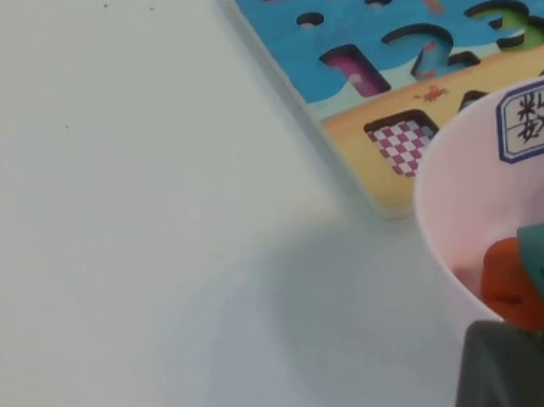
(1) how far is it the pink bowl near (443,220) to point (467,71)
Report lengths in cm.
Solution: Approx. 12.1 centimetres.
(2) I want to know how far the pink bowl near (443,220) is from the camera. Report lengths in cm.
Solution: Approx. 25.8 centimetres.
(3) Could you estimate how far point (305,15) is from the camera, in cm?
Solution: Approx. 40.8 centimetres.
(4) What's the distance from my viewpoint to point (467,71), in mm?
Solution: Approx. 361 millimetres.
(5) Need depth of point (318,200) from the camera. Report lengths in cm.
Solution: Approx. 31.5 centimetres.
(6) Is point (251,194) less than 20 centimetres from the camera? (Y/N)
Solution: N.
